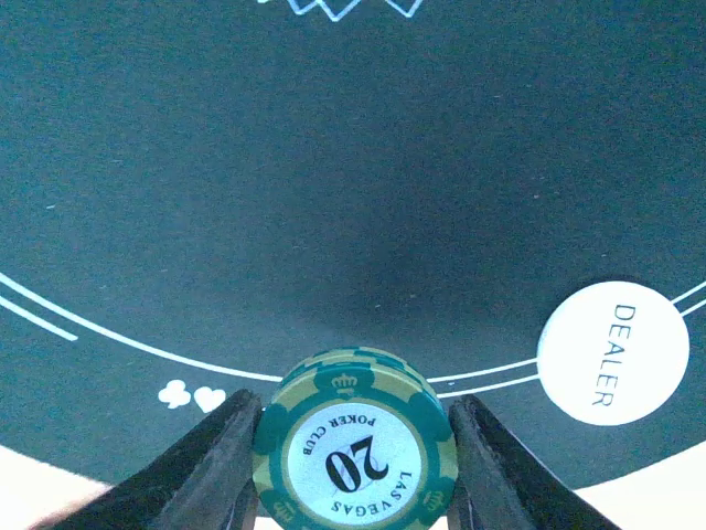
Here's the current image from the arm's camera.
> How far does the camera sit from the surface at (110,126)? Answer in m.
0.127 meters.
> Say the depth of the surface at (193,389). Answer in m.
0.140 meters.
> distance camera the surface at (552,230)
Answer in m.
0.134 meters.
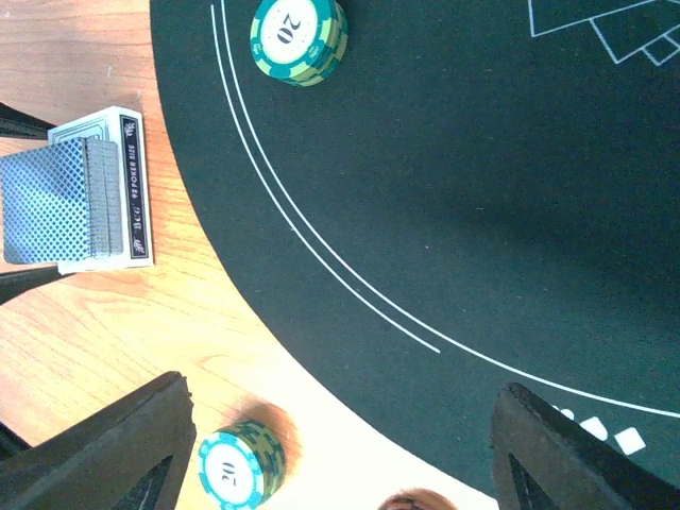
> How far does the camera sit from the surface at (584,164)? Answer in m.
0.140 meters.
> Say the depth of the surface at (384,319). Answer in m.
0.175 meters.
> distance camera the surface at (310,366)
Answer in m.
0.193 meters.
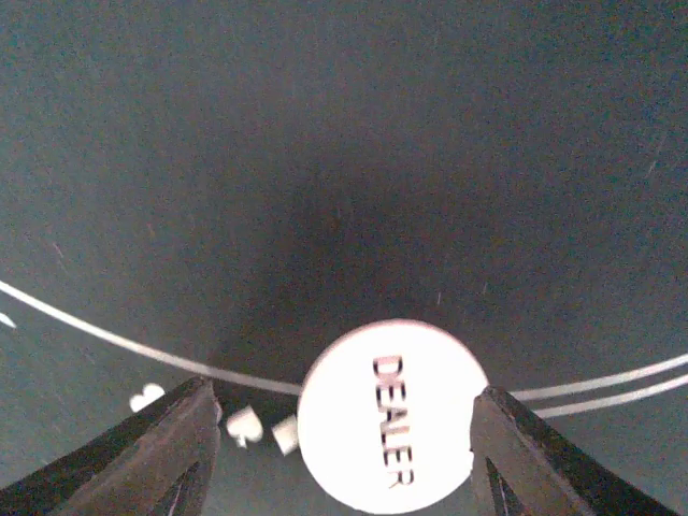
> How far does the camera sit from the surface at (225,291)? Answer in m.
0.095 meters.
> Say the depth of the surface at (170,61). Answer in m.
0.087 meters.
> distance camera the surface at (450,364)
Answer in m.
0.100 meters.
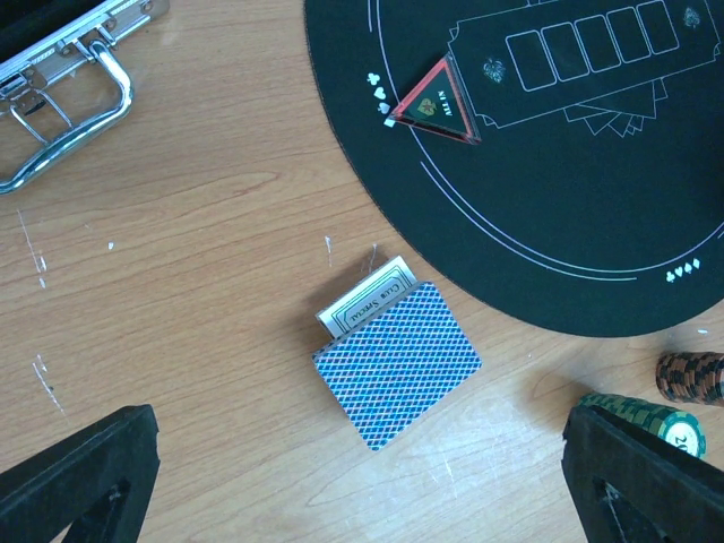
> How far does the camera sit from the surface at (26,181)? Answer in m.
0.240 meters.
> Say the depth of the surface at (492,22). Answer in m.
0.339 meters.
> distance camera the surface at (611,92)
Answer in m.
0.364 meters.
